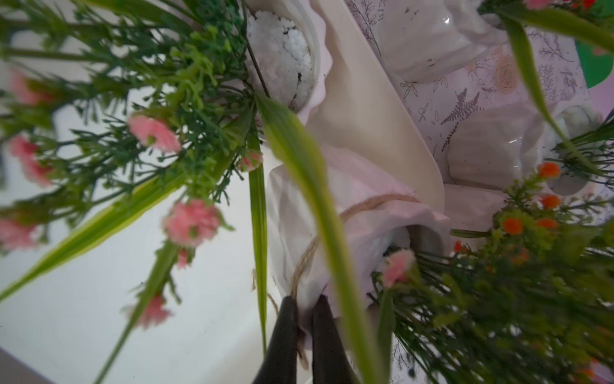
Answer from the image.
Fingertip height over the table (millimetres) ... 117
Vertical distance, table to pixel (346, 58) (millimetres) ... 60
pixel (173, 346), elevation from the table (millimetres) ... 0
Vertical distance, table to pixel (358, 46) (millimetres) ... 71
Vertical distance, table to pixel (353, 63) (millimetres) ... 63
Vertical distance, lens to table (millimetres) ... 203
